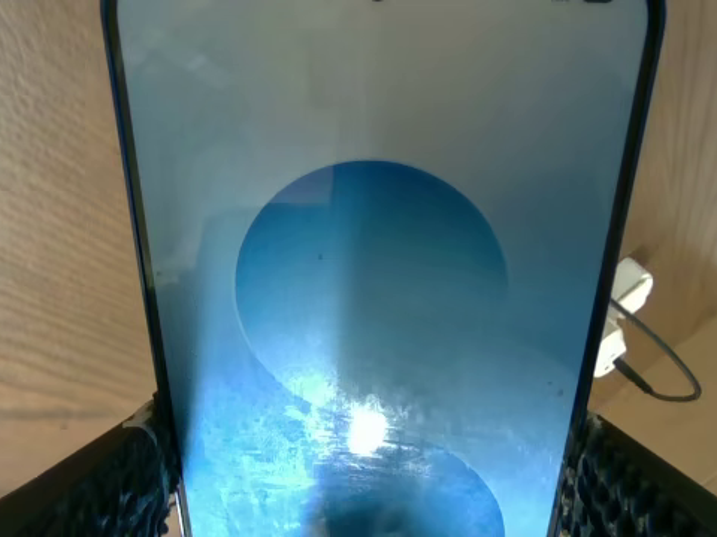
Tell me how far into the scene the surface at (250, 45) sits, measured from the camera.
It's about 6.8 centimeters away.
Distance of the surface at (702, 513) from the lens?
Somewhere near 6.0 centimeters.
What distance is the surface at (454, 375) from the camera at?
The surface at (454, 375) sits about 8.4 centimeters away.
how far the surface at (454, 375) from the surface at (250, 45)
Around 6.1 centimeters, point to point.
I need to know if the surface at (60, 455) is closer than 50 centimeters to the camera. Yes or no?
Yes.
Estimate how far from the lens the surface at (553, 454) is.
That's 8.8 centimeters.
